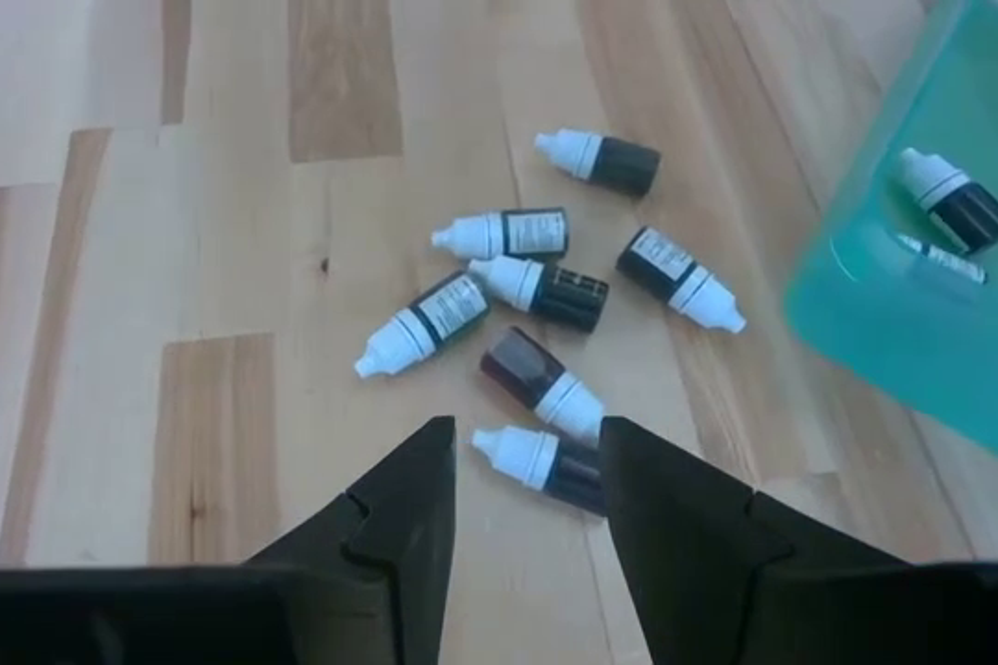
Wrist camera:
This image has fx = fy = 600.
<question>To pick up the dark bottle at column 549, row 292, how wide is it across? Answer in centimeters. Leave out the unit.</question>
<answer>1.6</answer>
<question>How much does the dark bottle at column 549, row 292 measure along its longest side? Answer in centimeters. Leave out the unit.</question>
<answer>4.8</answer>
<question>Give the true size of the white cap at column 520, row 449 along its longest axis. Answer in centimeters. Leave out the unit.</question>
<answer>2.5</answer>
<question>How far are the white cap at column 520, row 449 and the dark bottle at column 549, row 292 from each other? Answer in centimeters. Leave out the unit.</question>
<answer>5.5</answer>
